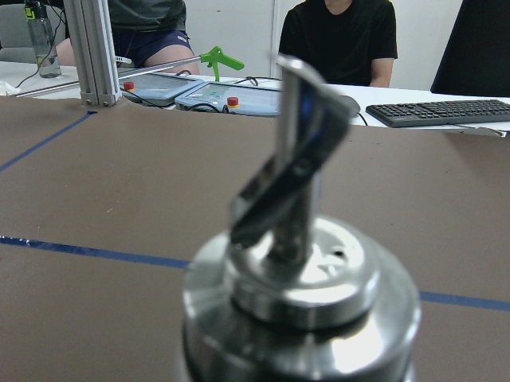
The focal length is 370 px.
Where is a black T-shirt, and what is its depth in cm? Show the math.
Pixel: (340, 44)
Endpoints: (280, 42), (395, 42)
Apparent size = 395 − 280 = 115 px
Actual size ≈ 46.3 cm
Depth = focal length × actual size ÷ apparent size = 370 × 46.3 ÷ 115 = 149.0 cm
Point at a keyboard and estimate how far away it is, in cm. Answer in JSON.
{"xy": [479, 111], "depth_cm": 100.8}
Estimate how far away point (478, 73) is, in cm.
68.7
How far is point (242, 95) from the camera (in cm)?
103.1
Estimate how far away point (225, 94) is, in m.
1.04
